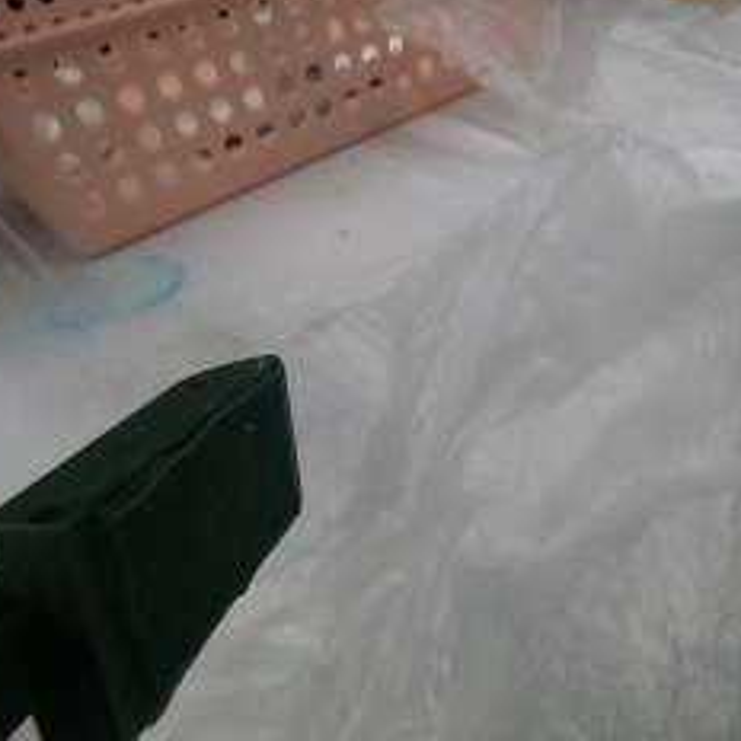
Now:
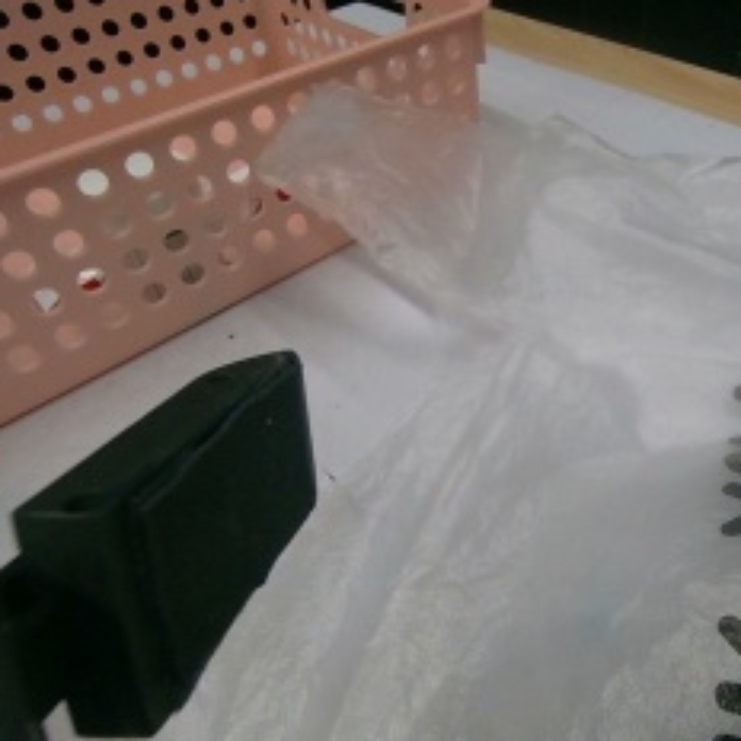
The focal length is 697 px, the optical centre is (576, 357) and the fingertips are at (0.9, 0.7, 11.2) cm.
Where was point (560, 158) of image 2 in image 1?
[623, 3]
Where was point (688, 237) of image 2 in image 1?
[731, 60]
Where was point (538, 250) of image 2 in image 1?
[609, 73]
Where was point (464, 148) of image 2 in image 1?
out of view
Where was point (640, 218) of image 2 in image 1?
[691, 47]
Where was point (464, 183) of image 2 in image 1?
[549, 17]
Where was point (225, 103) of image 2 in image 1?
out of view
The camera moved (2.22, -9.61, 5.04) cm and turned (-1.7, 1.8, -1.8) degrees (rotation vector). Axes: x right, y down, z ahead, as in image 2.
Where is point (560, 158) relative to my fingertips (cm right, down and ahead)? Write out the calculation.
In image 1: (623, 3)
Lens distortion: small
Corrected for the turn = (623, 3) rotated by (1.7, -1.8, 1.8) degrees = (613, -21)
Disparity in y = -21 − 158 = -179 px
Pixels from centre = -21 − 357 = -378 px
Depth = (focal length × move down − pixels from centre × move ahead) / disparity = (697 × (-9.61) − (-378) × 5.04) / (-179) = (-6698.17 − (-1905.12)) / (-179) = -4793.05 / (-179) = 26.8 cm
Right of the camera = (x − centre x) × depth / focal length = (560 − 576) × 26.8 / 697 = -0.6 cm
Down from the camera = (y − centre y) × depth / focal length = (158 − 357) × 26.8 / 697 = -7.7 cm
Offset = (right, down, depth) − fingertips = (-0.6, -7.7, 26.8) − (0.9, 0.7, 11.2) = (-1.5, -8.4, 15.6) cm
Between the fingers? no
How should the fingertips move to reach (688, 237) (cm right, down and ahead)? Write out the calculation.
In image 1: (731, 60)
Lens distortion: small
Corrected for the turn = (731, 60) rotated by (1.7, -1.8, 1.8) degrees = (720, 42)
Disparity in y = 42 − 237 = -195 px
Pixels from centre = 42 − 357 = -315 px
Depth = (focal length × move down − pixels from centre × move ahead) / disparity = (697 × (-9.61) − (-315) × 5.04) / (-195) = (-6698.17 − (-1587.6)) / (-195) = -5110.57 / (-195) = 26.2 cm
Right of the camera = (x − centre x) × depth / focal length = (688 − 576) × 26.2 / 697 = 4.2 cm
Down from the camera = (y − centre y) × depth / focal length = (237 − 357) × 26.2 / 697 = -4.5 cm
Offset = (right, down, depth) − fingertips = (4.2, -4.5, 26.2) − (0.9, 0.7, 11.2) = (3.3, -5.2, 15.0) cm
Between the fingers? no
